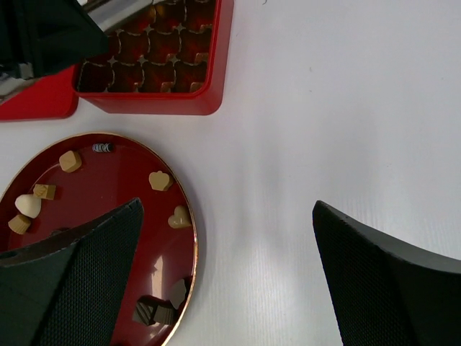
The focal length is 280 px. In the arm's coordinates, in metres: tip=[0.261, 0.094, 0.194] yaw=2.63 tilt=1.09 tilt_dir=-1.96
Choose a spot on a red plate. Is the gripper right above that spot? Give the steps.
Red plate: at (111, 178)
Where the gripper would land: (268, 219)
Offset right in the picture ≈ -0.208 m
Offset up in the picture ≈ 0.056 m
Picture right, in the arm's axes = (cos(yaw), sin(yaw)) = (cos(2.63), sin(2.63)) = (-0.872, 0.490)
Picture up, in the arm's axes = (-sin(yaw), cos(yaw)) = (-0.490, -0.872)
Move = offset right × picture right + offset up × picture up = -0.208 × (-0.872, 0.490) + 0.056 × (-0.490, -0.872) = (0.154, -0.151) m
Goal = tip + move = (0.261, 0.094) + (0.154, -0.151) = (0.415, -0.057) m
Length of the move = √(0.154² + (-0.151)²) = 0.216 m
Lined up (within 0.02 m)? 0.216 ≥ 0.02, so no
